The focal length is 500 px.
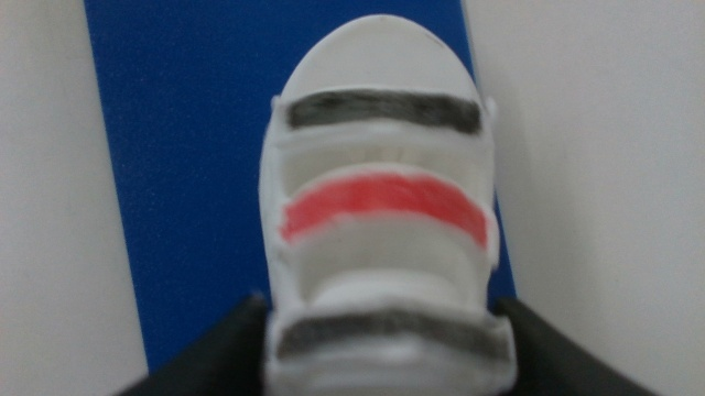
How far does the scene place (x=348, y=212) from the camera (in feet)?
0.34

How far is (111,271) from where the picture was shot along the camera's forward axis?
144mm

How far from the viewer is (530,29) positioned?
0.14m

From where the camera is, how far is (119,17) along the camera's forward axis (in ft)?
0.46

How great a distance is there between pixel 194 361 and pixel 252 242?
0.06 meters

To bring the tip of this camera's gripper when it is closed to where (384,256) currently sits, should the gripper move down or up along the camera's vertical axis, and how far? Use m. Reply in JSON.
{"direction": "up", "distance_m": 0.019}

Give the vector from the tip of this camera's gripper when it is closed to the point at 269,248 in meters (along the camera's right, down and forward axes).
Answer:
(-0.027, -0.019, 0.001)

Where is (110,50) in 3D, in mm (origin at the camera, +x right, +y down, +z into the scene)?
(-68, -41, 141)

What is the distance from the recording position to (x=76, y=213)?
0.471 feet

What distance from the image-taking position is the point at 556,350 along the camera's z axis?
0.295ft

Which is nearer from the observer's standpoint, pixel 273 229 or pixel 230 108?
pixel 273 229

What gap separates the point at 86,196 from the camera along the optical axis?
0.470ft

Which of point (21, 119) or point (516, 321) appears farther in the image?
point (21, 119)

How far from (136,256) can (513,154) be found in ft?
0.36

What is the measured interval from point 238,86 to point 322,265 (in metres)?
0.07

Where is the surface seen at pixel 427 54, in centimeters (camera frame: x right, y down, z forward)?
(2.0, -3.7, 13.1)

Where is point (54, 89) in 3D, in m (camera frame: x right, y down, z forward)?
(-0.085, -0.030, 0.142)

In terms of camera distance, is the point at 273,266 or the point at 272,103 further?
the point at 272,103

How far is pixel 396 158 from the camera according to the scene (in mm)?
113

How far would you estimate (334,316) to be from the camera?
0.311ft

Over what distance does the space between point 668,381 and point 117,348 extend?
15.8 centimetres

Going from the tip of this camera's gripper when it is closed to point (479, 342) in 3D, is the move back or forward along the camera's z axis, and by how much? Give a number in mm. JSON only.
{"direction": "back", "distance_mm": 25}

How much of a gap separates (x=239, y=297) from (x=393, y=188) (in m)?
0.06

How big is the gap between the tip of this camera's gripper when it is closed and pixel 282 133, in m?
0.05
